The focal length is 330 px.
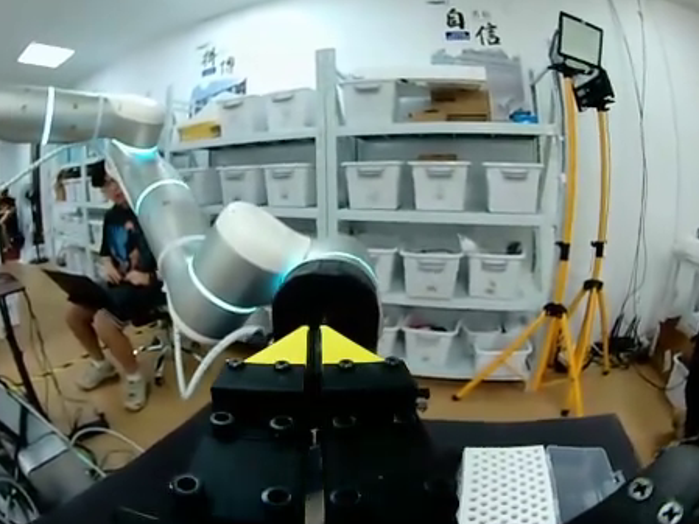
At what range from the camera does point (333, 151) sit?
61.25 inches

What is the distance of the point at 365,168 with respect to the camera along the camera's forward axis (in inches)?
59.59

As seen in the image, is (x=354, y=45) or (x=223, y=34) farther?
(x=223, y=34)

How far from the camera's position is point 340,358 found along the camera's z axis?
0.330ft

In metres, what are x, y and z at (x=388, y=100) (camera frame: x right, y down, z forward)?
(0.201, -0.765, 1.433)

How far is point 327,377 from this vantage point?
0.088 meters

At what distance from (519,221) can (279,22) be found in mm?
2140

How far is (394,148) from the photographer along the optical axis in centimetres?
186.4

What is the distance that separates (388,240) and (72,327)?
1.786 meters

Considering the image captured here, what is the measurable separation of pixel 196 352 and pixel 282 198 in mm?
1146

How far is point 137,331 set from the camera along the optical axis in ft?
6.849

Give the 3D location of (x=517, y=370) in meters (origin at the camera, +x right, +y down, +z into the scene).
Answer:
(0.898, 0.608, 1.529)

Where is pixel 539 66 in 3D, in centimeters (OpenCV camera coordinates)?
(123.7, -114.4, 153.0)

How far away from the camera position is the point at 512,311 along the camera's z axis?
1.746 metres

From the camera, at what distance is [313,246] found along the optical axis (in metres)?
0.377

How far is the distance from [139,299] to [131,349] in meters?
0.264

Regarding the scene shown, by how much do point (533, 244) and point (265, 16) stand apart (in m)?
2.509

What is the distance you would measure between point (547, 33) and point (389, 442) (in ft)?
7.808

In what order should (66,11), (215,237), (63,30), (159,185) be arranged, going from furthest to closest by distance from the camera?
(63,30), (66,11), (159,185), (215,237)

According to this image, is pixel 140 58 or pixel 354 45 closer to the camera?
pixel 354 45

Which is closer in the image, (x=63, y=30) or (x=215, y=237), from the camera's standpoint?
(x=215, y=237)

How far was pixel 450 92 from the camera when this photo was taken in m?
1.546

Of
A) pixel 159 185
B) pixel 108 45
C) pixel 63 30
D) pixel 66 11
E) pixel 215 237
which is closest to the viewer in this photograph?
pixel 215 237
